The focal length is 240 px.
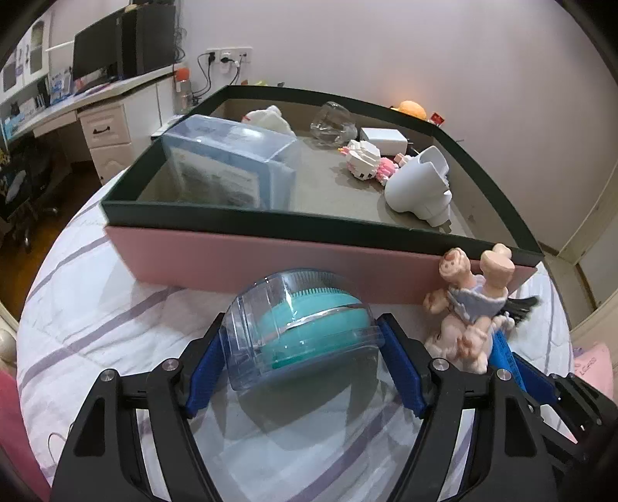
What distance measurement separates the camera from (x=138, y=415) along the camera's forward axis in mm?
73

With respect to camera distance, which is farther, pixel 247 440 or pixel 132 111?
pixel 132 111

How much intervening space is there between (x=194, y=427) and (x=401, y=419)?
0.10 metres

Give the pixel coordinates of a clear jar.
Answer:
[334,124]

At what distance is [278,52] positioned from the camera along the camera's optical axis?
0.85 m

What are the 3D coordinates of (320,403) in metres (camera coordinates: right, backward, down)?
(0.008, -0.096, 0.070)

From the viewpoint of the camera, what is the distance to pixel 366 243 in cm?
9.6

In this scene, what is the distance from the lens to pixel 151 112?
769 millimetres

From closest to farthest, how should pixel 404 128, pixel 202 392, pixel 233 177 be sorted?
pixel 202 392, pixel 233 177, pixel 404 128

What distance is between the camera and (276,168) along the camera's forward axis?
11.6 cm

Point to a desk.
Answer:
(97, 97)

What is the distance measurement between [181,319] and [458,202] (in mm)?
274

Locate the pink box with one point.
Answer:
(270, 259)

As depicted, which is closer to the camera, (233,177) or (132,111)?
(233,177)

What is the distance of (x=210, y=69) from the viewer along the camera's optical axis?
0.89 metres

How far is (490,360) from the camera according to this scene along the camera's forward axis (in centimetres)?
10.1

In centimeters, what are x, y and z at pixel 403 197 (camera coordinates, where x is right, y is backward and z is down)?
(7.8, -17.1, -4.4)

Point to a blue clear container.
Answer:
(232,166)

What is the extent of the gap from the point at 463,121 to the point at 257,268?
1522 millimetres

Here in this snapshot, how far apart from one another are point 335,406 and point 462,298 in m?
0.08

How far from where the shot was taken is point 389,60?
2.718ft
